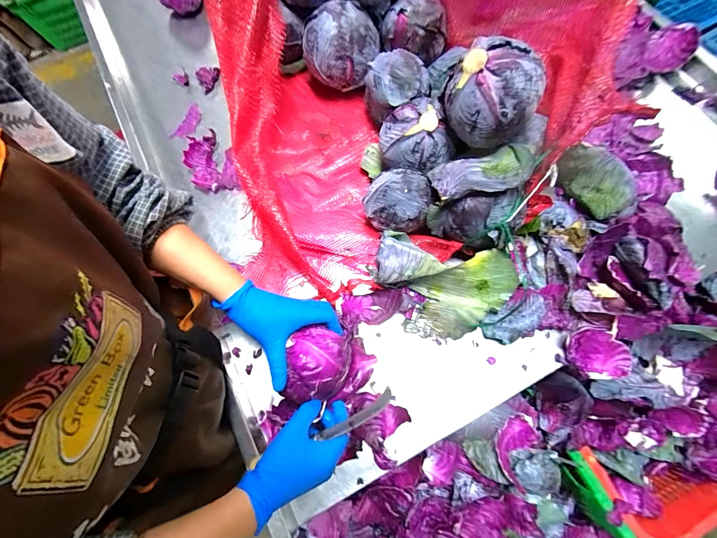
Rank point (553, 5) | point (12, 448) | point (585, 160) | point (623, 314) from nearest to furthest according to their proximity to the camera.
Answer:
point (12, 448)
point (623, 314)
point (585, 160)
point (553, 5)

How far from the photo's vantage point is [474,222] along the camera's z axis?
476 millimetres

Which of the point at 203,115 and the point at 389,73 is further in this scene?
the point at 203,115

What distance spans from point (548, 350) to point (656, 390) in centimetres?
24.5

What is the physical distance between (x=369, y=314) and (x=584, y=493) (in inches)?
24.14

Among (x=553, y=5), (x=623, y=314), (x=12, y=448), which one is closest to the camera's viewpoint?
(x=12, y=448)

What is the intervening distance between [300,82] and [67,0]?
4.089ft

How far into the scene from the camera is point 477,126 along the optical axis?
0.45 metres

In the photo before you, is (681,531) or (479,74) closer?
(479,74)

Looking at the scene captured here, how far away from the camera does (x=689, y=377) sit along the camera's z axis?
0.57 meters

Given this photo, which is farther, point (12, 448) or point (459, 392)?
point (459, 392)

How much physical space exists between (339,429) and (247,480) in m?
0.12

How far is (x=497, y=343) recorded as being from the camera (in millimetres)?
516

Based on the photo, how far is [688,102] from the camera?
633mm

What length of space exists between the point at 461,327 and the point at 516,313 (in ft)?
0.32

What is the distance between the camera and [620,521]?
594 mm

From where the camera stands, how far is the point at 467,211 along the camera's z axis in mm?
475

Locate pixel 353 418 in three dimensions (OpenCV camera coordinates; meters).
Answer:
(-0.006, 0.190, 0.396)

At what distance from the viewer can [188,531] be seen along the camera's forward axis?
293 millimetres

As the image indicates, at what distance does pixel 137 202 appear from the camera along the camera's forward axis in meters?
0.33

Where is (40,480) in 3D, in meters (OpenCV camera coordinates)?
(-0.175, 0.116, 0.171)

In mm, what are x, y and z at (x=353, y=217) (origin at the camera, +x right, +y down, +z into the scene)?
(-10, -96, 584)

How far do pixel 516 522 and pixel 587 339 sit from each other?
1.238 feet
